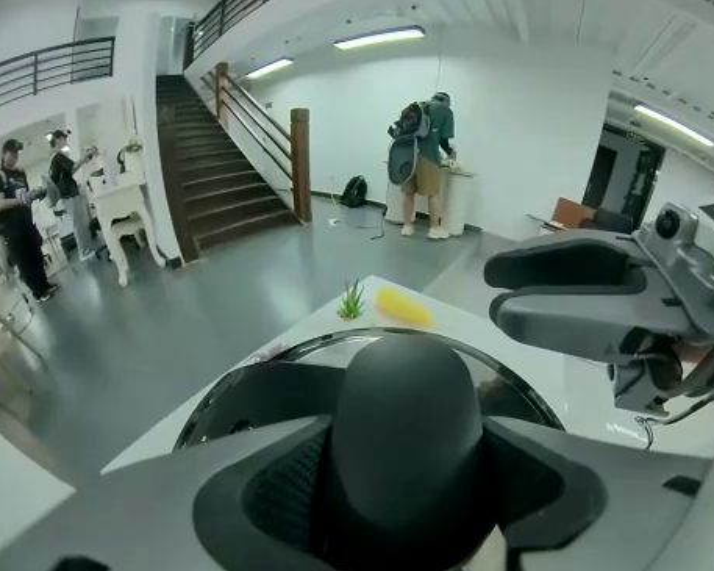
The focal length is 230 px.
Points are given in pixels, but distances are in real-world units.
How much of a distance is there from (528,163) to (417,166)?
1334 mm

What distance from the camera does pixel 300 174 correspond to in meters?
2.61

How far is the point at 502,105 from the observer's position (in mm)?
2026

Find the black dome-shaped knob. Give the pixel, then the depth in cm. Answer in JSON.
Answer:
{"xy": [403, 412], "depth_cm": 8.6}

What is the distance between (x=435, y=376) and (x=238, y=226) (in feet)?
8.99

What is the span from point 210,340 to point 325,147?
364.2cm

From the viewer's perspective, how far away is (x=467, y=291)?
1.87 meters

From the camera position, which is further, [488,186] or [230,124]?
[230,124]

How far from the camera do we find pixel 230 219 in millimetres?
2487

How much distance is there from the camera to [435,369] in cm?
9.8

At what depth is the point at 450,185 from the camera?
2.42 meters

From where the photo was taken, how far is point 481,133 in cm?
230.0

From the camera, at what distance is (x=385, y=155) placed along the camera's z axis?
3.21 meters

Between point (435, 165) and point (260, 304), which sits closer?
point (260, 304)

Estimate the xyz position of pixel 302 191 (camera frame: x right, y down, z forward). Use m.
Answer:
(-0.656, -1.090, 2.706)

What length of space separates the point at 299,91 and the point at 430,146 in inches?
124.60

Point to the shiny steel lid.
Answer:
[227,412]

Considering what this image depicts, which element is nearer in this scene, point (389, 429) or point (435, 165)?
point (389, 429)

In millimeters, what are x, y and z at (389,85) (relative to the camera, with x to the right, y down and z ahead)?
(334, -2762, 2716)
